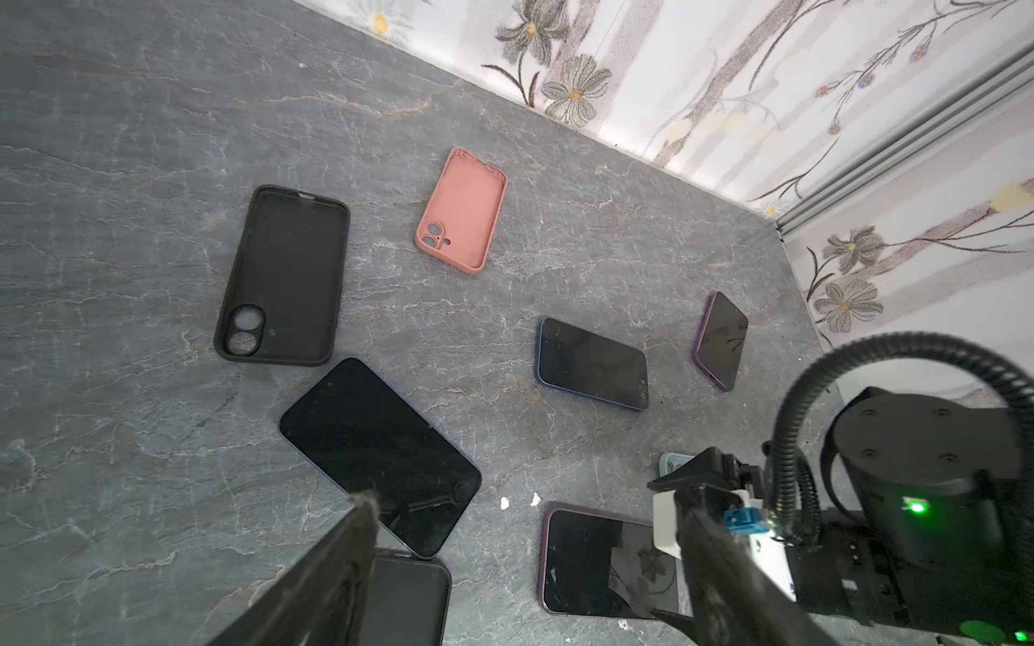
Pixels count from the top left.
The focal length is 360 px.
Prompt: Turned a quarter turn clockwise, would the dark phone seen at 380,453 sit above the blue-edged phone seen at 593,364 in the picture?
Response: yes

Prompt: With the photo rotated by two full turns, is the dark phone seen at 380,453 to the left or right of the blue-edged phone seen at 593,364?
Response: left

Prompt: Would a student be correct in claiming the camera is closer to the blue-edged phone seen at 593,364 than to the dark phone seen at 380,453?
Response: no

